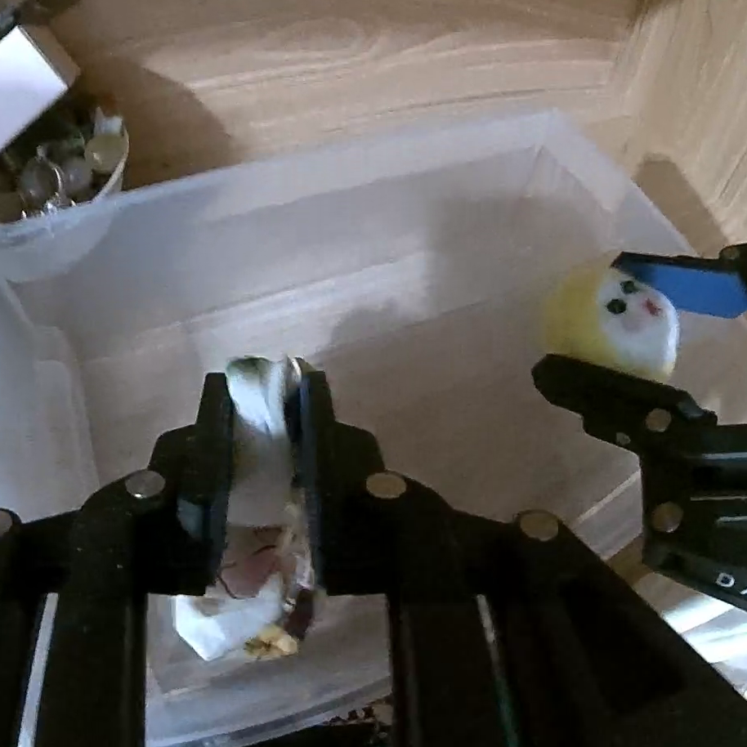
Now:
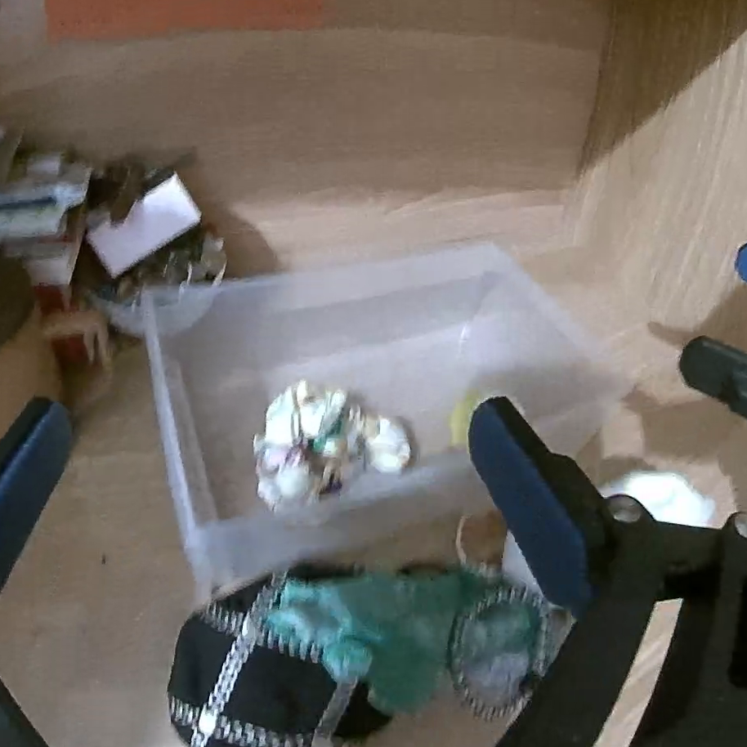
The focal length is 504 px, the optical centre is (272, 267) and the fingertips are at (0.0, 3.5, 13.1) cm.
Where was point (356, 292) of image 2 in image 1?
[343, 185]
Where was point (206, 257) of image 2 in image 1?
[94, 147]
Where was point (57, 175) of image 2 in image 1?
out of view
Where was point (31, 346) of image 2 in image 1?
out of view
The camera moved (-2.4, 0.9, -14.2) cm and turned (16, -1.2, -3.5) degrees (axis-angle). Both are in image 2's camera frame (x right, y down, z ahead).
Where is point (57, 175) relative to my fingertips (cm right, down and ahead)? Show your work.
Match in image 1: out of view, so can't triangulate
Depth ≈ 29.7 cm
Right of the camera ≈ -13.7 cm
Down from the camera ≈ -5.9 cm
From the fingertips = (right, down, depth) − fingertips = (-13.7, -5.9, 29.7) − (0.0, 3.5, 13.1) = (-13.7, -9.4, 16.6) cm
Would closing now pinch that exact spot? no
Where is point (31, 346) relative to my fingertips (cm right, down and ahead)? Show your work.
Match in image 1: out of view, so can't triangulate
Depth ≈ 23.0 cm
Right of the camera ≈ -12.1 cm
Down from the camera ≈ 4.0 cm
From the fingertips = (right, down, depth) − fingertips = (-12.1, 4.0, 23.0) − (0.0, 3.5, 13.1) = (-12.1, 0.5, 9.9) cm
Would closing now pinch that exact spot? no
